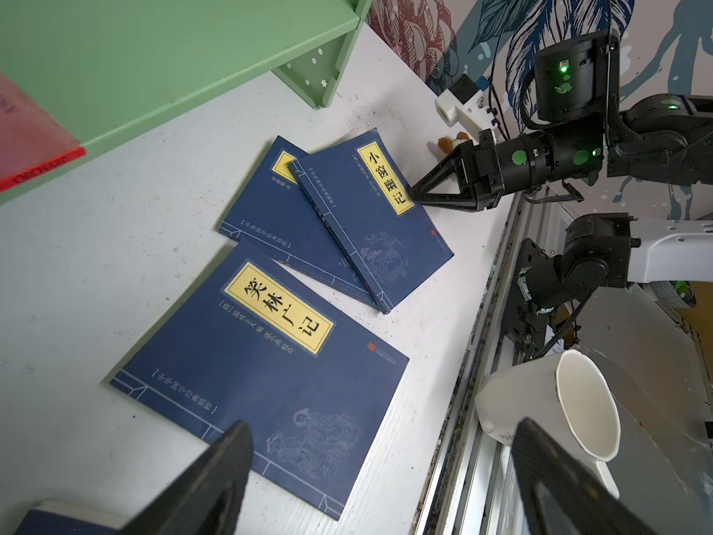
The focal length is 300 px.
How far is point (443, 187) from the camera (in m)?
0.402
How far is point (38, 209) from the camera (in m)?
0.223
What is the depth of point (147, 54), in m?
0.175
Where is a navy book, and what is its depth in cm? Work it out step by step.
Position in the image: (260, 355)
Edge pixels: (176, 311), (376, 431)
Span in pixels = √((376 - 176)² + (431 - 311)²) = 233 px
Real span ≈ 18.5 cm
Depth = focal length · real span / span in pixels = 300 · 18.5 / 233 = 23.8 cm
